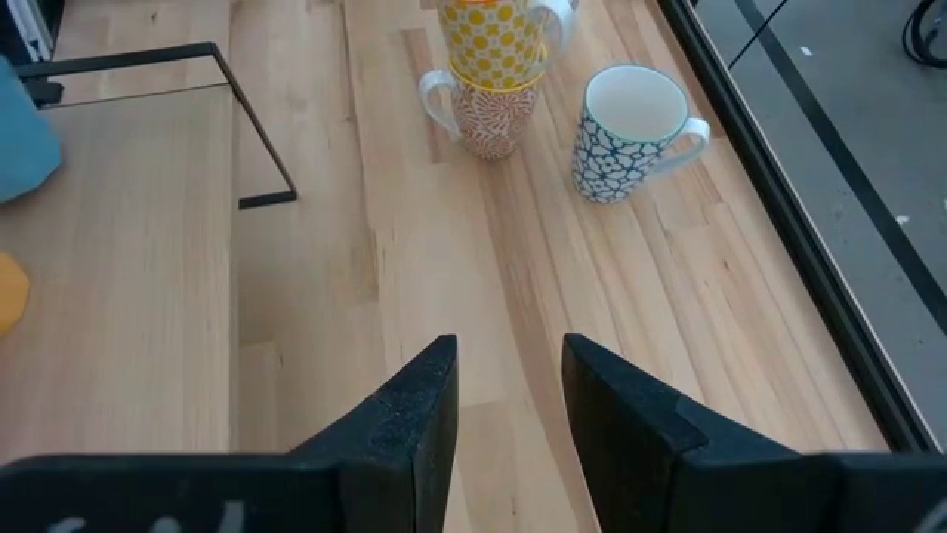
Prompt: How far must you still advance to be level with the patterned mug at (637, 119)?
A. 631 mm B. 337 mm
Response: B. 337 mm

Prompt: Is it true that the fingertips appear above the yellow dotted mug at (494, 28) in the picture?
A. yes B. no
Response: B. no

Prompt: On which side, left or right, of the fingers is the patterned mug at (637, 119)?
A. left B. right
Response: B. right

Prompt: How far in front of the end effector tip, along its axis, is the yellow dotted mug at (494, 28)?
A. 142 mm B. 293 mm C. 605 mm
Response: B. 293 mm

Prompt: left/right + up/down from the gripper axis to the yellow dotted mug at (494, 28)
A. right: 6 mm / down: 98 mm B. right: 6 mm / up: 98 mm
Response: B. right: 6 mm / up: 98 mm

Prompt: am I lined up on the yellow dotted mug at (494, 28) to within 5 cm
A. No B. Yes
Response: A. No

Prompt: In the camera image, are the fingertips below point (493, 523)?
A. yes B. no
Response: B. no

